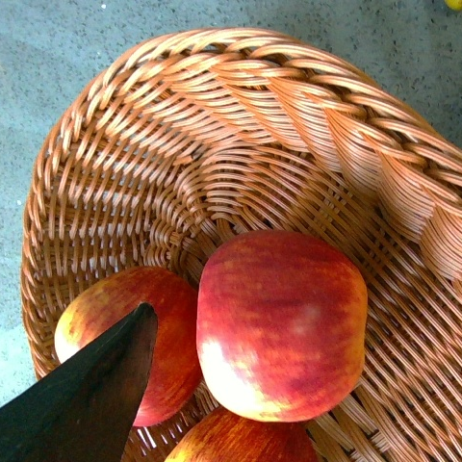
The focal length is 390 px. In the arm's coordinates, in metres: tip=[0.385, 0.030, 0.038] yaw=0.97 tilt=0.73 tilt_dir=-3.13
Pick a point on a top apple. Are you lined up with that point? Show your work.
Top apple: pixel (283, 322)
Spot straight below the gripper: (347, 303)
Gap right in the picture ≈ -0.016 m
Gap up in the picture ≈ -0.006 m
Picture right, in the arm's axes = (cos(yaw), sin(yaw)) = (cos(0.97), sin(0.97)) = (0.565, 0.825)
Picture up, in the arm's axes = (-sin(yaw), cos(yaw)) = (-0.825, 0.565)
Move = gap right × picture right + gap up × picture up = -0.016 × (0.565, 0.825) + (-0.006) × (-0.825, 0.565) = (-0.004, -0.017) m
New position = tip + move = (0.385, 0.030) + (-0.004, -0.017) = (0.381, 0.013) m
Length of the move = √((-0.004)² + (-0.017)²) = 0.017 m
Lined up (within 0.02 m)? 0.017 < 0.02, so yes
